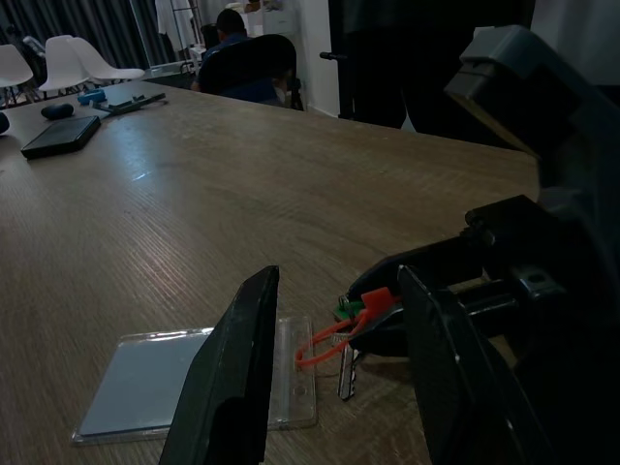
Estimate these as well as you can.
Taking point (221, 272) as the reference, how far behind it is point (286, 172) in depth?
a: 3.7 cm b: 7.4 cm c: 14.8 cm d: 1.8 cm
c
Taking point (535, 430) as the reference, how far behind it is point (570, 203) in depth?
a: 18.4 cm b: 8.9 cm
b
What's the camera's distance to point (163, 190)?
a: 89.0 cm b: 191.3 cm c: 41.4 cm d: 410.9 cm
c
